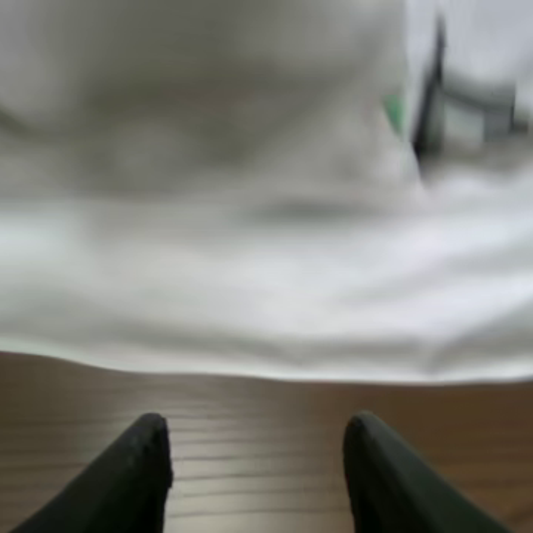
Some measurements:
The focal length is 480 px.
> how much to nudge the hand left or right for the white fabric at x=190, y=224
left: 2.4 centimeters
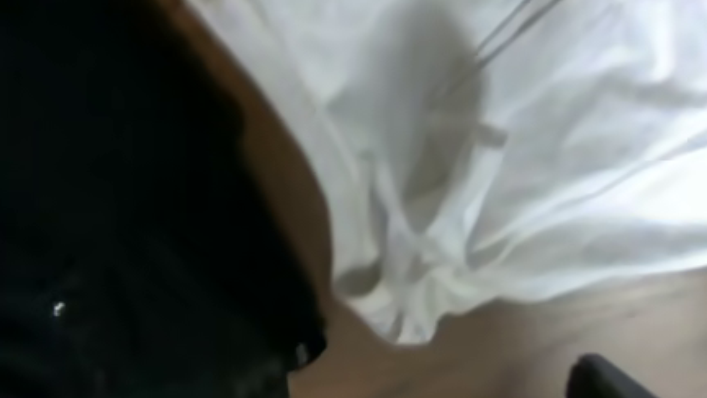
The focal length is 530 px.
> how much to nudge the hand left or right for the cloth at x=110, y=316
left: 13.3 centimeters
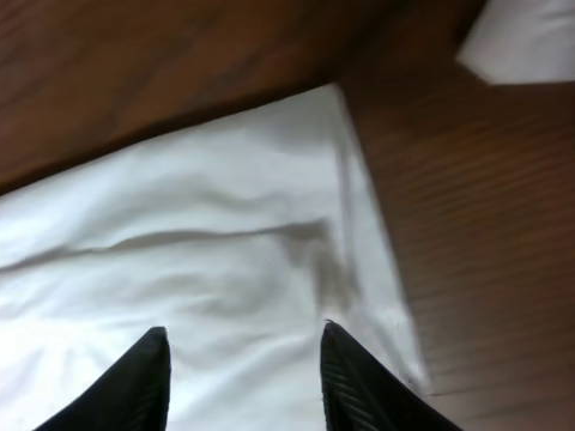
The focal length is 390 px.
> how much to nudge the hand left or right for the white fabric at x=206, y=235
left: 1.7 centimeters
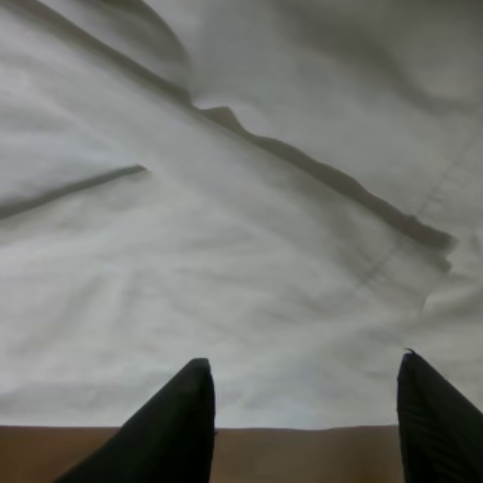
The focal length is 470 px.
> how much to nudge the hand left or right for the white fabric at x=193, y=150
left: 4.1 centimeters
